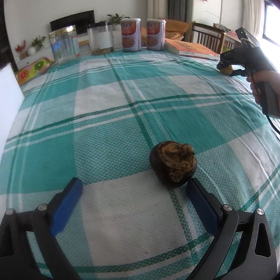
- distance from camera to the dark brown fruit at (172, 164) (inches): 3.9
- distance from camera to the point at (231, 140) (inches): 5.8
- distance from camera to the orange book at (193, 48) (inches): 14.7
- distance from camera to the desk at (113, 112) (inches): 6.7
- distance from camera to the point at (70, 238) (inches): 3.0
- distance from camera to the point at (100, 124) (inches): 6.1
